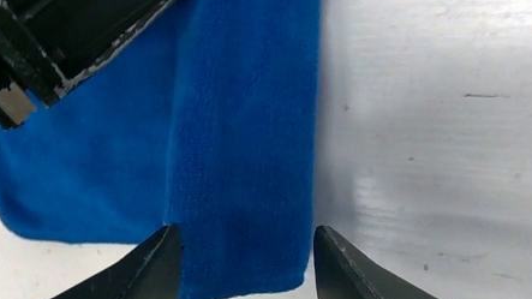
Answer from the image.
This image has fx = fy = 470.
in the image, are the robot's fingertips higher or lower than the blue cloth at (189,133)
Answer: lower
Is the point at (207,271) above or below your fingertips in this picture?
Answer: below
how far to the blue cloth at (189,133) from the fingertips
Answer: 4.4 cm
